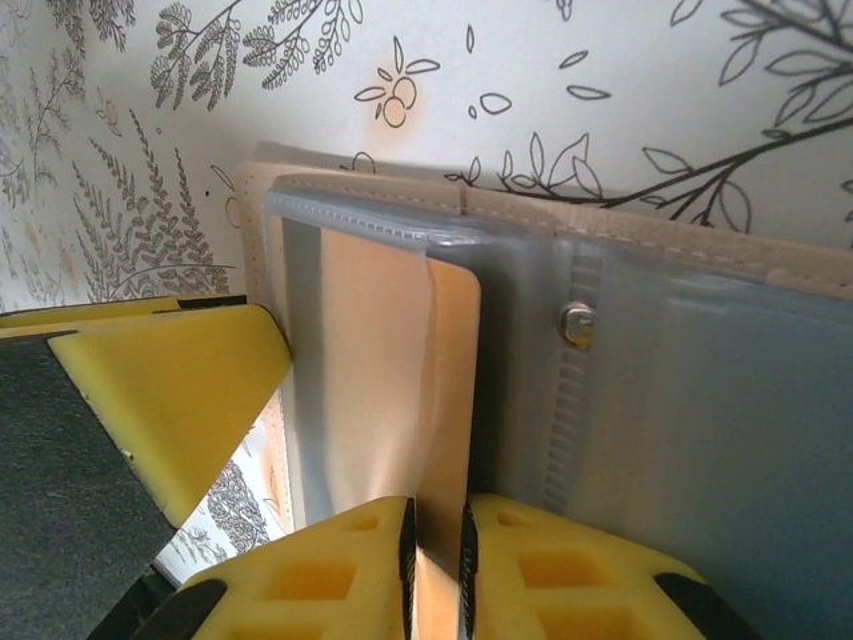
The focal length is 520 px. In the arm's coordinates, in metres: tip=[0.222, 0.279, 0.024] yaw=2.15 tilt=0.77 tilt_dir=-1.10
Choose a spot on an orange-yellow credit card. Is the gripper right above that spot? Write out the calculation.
Orange-yellow credit card: pixel (445, 386)
Spot straight below the gripper: (436, 518)
Offset right in the picture ≈ 0.003 m
Offset up in the picture ≈ 0.028 m
Picture right, in the arm's axes = (cos(yaw), sin(yaw)) = (cos(2.15), sin(2.15)) = (-0.547, 0.837)
Picture up, in the arm's axes = (-sin(yaw), cos(yaw)) = (-0.837, -0.547)
Move = offset right * picture right + offset up * picture up = 0.003 * (-0.547, 0.837) + 0.028 * (-0.837, -0.547) = (-0.025, -0.013) m
New position = tip + move = (0.222, 0.279) + (-0.025, -0.013) = (0.197, 0.266) m
Distance to move = sqrt((-0.025)^2 + (-0.013)^2) = 0.028 m
Lined up (within 0.02 m)? 0.028 >= 0.02, so no
